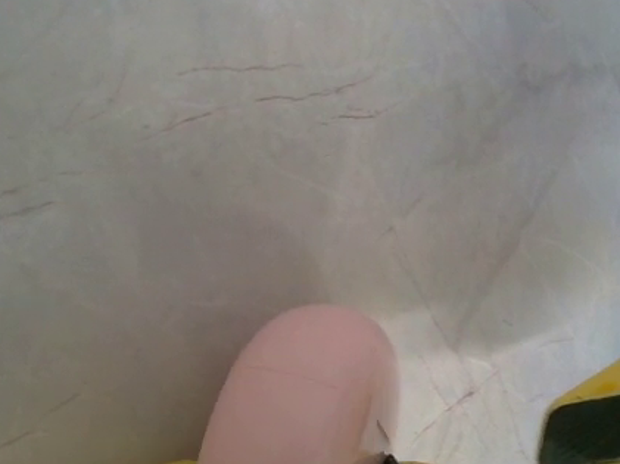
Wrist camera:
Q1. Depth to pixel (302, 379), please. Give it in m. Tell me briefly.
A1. Pixel (302, 379) lies at roughly 0.071 metres from the camera.

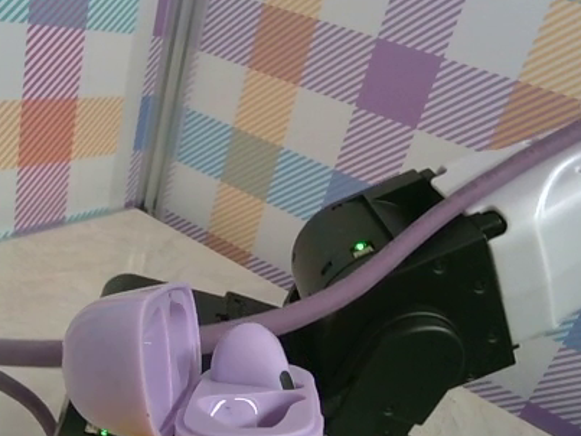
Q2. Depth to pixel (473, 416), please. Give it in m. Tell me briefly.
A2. Pixel (473, 416) lies at roughly 0.632 metres from the camera.

